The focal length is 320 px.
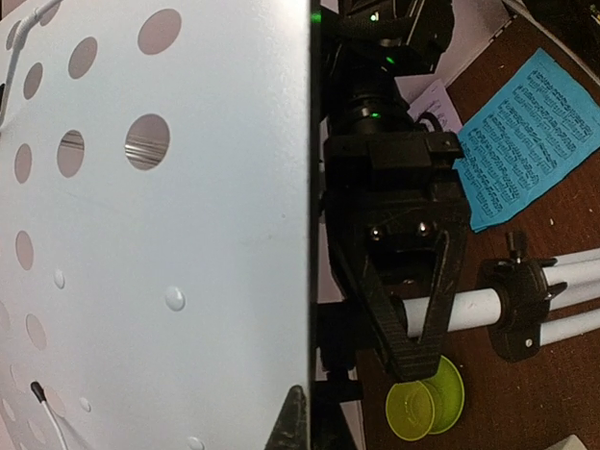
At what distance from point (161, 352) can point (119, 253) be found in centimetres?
3.9

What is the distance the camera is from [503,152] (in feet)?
1.524

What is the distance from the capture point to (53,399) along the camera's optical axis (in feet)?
0.403

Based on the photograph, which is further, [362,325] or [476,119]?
[476,119]

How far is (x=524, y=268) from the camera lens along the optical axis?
129mm

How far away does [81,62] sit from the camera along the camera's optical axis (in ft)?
0.364

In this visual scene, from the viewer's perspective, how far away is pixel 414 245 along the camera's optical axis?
139 millimetres

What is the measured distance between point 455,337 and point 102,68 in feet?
1.888

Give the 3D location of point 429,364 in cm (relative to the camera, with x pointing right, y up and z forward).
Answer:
(5.4, -5.8, 11.9)

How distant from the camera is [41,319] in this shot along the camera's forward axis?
0.120 meters

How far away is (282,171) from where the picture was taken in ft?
0.298

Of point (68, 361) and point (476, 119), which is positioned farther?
point (476, 119)

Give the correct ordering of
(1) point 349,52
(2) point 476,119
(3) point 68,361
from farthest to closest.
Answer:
(2) point 476,119, (1) point 349,52, (3) point 68,361

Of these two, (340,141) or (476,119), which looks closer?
(340,141)

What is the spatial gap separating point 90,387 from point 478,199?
56.7 centimetres

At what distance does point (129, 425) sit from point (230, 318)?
0.268 ft

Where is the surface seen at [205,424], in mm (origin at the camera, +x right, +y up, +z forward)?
(-35, -73, 100)

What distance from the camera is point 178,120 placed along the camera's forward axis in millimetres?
99

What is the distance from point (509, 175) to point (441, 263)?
17.15 inches

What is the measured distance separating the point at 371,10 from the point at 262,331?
205mm

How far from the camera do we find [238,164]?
0.309ft

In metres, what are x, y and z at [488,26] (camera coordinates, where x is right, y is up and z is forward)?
(0.393, 0.421, 0.513)

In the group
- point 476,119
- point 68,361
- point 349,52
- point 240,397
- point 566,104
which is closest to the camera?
point 240,397
